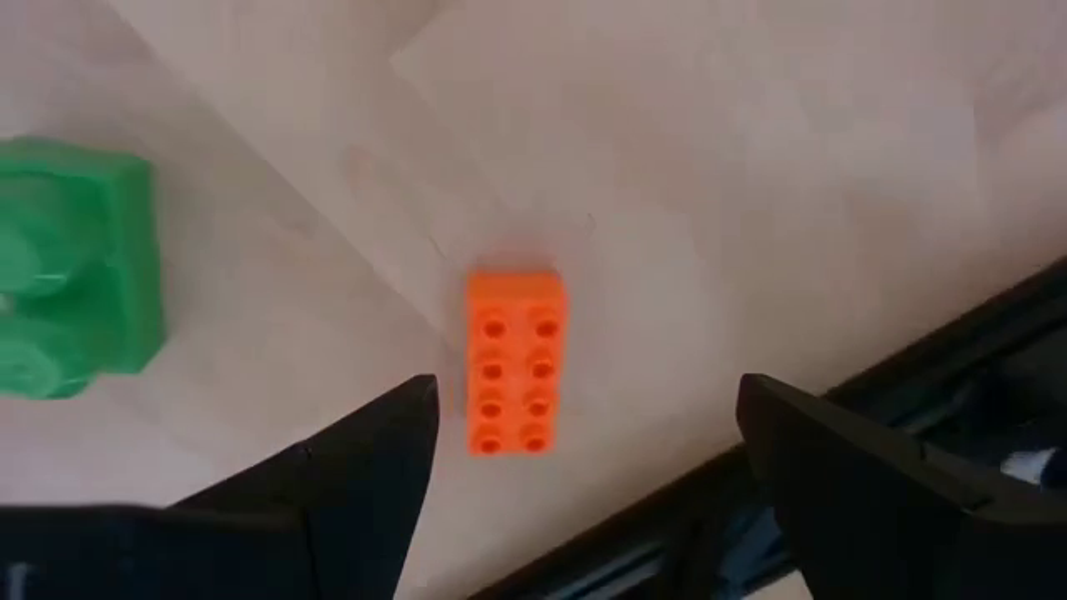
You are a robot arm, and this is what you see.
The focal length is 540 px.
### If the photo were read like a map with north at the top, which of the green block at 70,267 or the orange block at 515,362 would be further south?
The orange block.

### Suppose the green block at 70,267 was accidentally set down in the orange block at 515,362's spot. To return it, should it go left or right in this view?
Left.

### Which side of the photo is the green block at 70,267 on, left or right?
Left.

